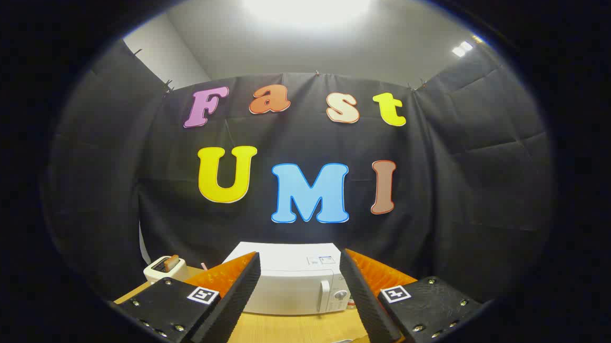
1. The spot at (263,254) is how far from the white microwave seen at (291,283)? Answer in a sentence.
The real-world distance between the white microwave seen at (291,283) and the spot at (263,254) is approximately 19.8 cm.
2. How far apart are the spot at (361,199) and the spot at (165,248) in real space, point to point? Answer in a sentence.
The spot at (361,199) and the spot at (165,248) sit about 110.6 cm from each other.
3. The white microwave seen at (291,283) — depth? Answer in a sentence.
From where the picture was taken, the white microwave seen at (291,283) is about 37.8 cm away.
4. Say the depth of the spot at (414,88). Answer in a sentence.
The estimated depth of the spot at (414,88) from the camera is 99.1 cm.
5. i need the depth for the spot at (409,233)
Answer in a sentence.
The distance between the lens and the spot at (409,233) is 74.2 cm.
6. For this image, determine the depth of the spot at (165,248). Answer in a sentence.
Along the camera's viewing axis, the spot at (165,248) is 63.8 cm out.
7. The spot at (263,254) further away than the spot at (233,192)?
Nope
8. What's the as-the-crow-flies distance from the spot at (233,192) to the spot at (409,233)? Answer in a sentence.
A straight line from the spot at (233,192) to the spot at (409,233) would be 92.4 cm long.
